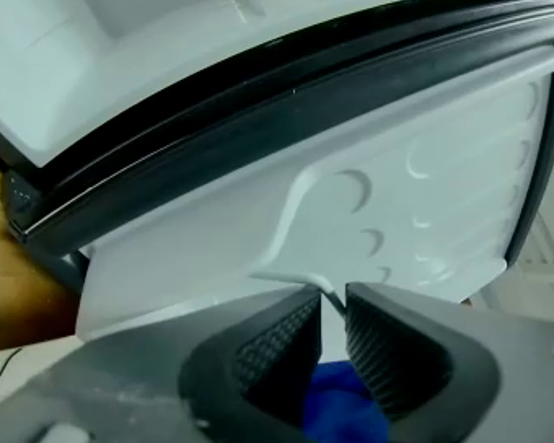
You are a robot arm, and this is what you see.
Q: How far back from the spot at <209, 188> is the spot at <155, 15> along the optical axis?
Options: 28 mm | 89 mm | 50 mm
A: 89 mm
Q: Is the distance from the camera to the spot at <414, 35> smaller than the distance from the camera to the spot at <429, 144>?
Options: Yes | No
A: Yes
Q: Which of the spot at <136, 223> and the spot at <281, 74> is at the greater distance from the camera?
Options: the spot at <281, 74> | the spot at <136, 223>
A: the spot at <136, 223>
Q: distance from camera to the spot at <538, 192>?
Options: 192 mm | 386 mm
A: 192 mm
